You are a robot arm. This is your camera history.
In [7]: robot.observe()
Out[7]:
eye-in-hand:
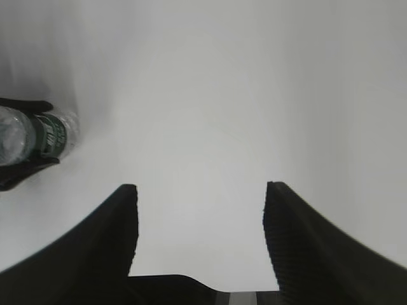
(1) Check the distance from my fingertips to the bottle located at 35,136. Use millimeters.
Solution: 249
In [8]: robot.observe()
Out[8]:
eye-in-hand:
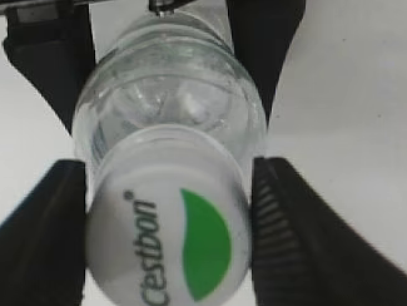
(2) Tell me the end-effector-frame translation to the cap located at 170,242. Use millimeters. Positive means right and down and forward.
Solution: (+0, +1, -10)
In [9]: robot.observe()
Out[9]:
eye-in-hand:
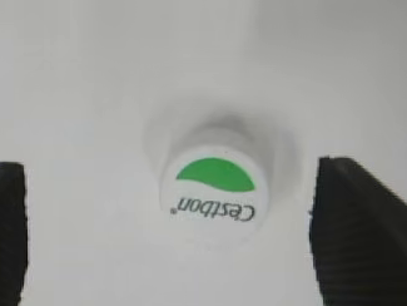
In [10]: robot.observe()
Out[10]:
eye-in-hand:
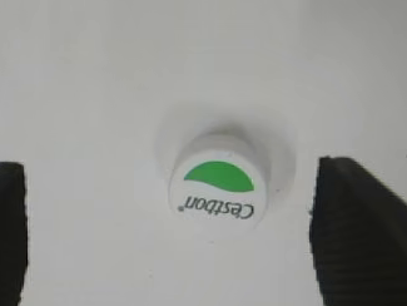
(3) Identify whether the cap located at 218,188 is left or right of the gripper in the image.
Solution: right
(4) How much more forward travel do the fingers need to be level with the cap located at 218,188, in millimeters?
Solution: 54
